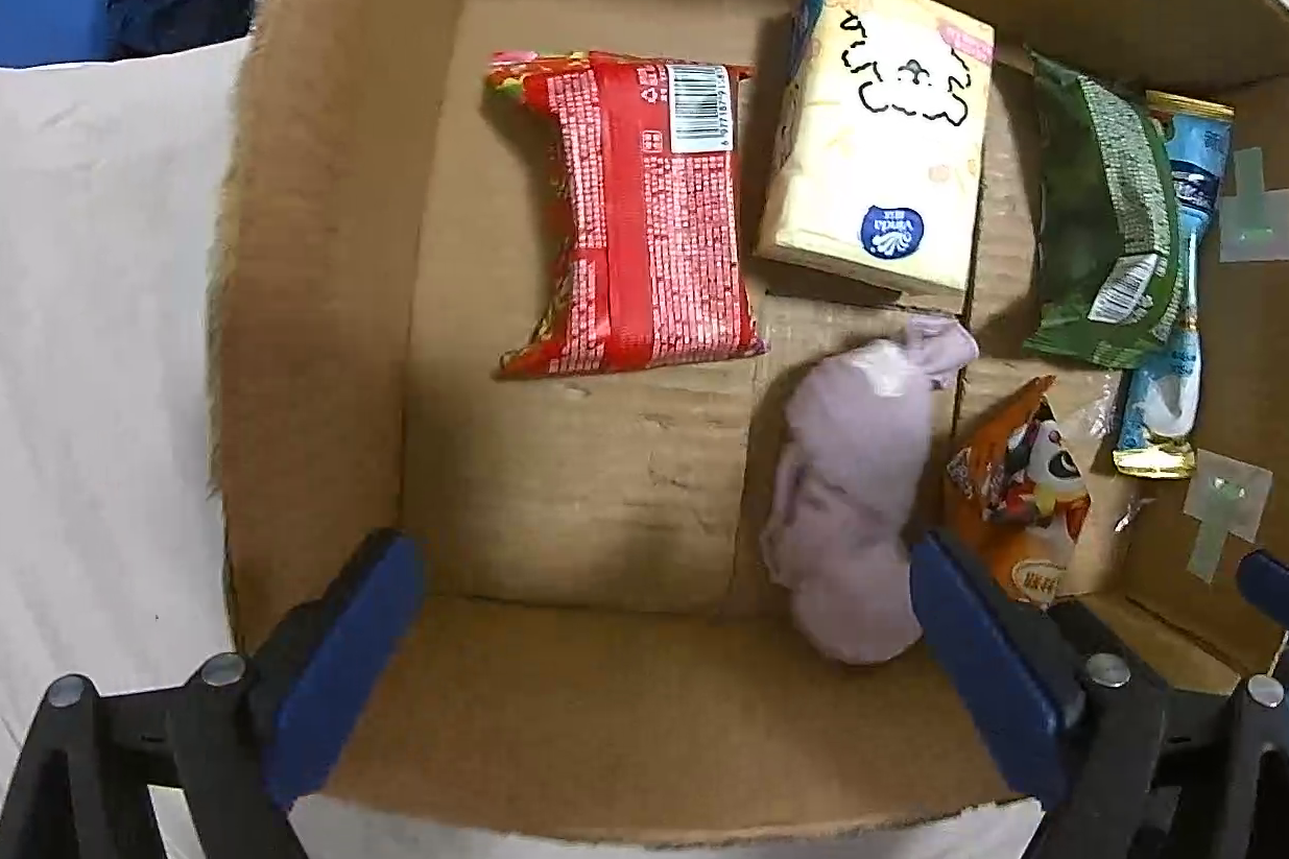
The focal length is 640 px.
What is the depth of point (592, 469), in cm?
21.0
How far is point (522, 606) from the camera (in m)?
0.21
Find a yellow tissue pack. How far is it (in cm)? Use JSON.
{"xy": [877, 132], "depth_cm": 16.7}
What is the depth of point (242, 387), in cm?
10.6
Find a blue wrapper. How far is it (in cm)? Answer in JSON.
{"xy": [1163, 398], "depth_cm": 20.3}
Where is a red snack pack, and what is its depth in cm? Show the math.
Position in the image: (645, 217)
Opposite edges: (619, 56), (631, 371)
Span in pixels = √((631 − 619)² + (371 − 56)²) = 315 px
Physical span ≈ 9.2 cm
Depth = focal length × physical span / span in pixels = 640 × 9.2 / 315 = 18.7 cm
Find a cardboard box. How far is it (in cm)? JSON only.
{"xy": [342, 186], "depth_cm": 14.0}
